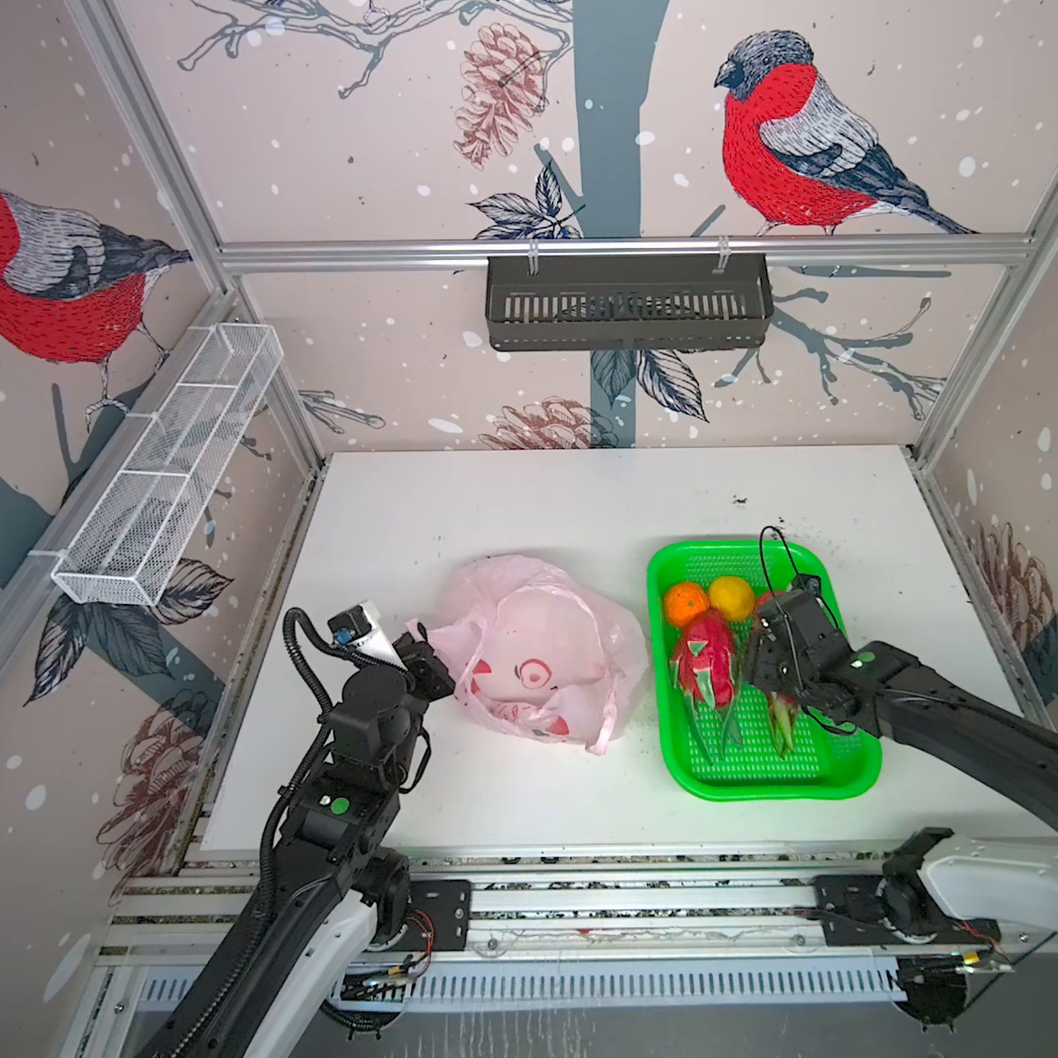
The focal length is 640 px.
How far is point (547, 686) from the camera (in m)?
0.931
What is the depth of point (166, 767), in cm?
85.1
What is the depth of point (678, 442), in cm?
128.0
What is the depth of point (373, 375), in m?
1.183
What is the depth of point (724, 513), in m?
1.158
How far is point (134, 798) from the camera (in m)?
0.791
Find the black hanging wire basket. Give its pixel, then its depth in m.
(720, 299), 0.974 m
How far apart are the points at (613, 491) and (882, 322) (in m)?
0.546
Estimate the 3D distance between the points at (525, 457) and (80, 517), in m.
0.726
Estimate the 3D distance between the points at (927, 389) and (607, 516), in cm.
64.7
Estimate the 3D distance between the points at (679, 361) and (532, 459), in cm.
34.1
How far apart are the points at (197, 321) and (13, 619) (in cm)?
50.7
